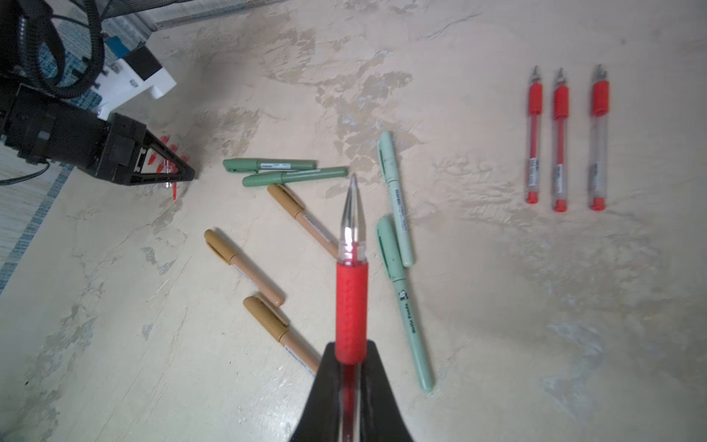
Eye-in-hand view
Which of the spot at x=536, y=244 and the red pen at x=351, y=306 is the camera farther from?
the spot at x=536, y=244
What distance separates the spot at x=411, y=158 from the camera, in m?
approx. 0.264 m
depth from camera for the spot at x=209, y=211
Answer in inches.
approx. 13.1 in
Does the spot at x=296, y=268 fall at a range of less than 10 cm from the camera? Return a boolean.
false
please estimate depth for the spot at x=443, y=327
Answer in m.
approx. 0.205 m
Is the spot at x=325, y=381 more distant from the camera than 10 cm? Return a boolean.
false
